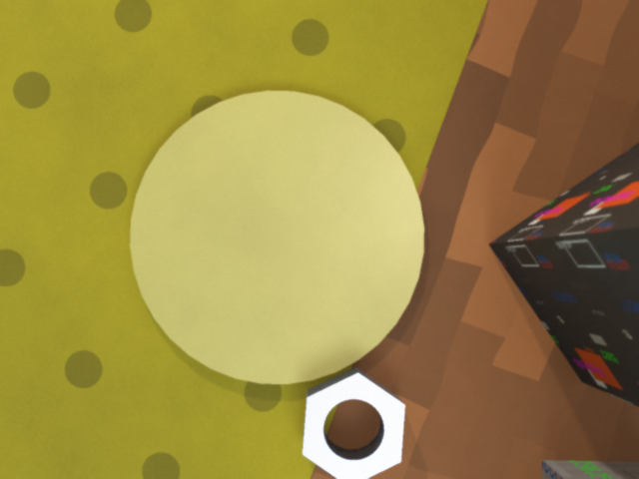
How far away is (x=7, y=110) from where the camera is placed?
29.6 cm

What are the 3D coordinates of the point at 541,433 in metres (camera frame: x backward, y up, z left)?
(-0.294, -0.068, -0.077)

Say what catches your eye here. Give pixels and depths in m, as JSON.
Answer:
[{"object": "nut", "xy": [365, 455], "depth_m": 0.280}]

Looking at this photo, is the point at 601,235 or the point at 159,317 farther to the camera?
the point at 159,317

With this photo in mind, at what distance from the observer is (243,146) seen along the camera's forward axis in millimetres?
292

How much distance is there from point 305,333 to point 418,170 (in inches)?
2.74

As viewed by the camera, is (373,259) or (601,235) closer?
(601,235)

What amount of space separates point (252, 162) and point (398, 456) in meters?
0.110

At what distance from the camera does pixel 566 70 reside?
0.978 ft

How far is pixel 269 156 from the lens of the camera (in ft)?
0.958

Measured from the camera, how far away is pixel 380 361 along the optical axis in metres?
0.294

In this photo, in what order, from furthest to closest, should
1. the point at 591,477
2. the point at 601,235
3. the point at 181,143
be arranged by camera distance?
the point at 181,143 → the point at 591,477 → the point at 601,235

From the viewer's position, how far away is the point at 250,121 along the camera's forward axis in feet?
0.959

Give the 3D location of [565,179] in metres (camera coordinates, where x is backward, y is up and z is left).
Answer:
(-0.297, 0.021, -0.086)

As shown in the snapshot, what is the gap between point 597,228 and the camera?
187 millimetres

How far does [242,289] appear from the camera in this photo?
0.291 m

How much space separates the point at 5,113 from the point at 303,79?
105mm

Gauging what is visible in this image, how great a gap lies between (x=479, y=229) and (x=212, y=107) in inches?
4.03
